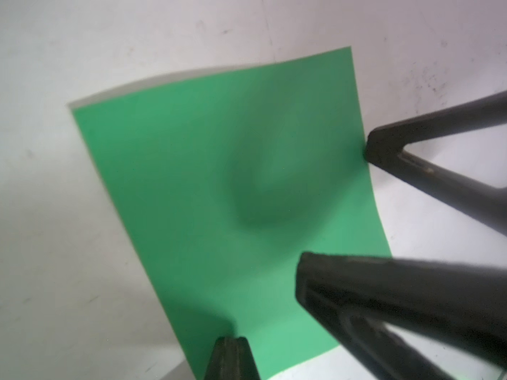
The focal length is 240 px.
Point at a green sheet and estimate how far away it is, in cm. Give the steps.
Location: (228, 157)
Edges: (210, 76), (271, 375)
Apparent size = sqrt((271 - 210)**2 + (375 - 76)**2) = 305 px
Physical size ~ 11.9 cm
Distance = focal length * physical size / apparent size = 240 * 11.9 / 305 = 9.4 cm
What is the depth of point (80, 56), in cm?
6.5
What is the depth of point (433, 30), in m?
0.134
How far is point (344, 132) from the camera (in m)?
0.110
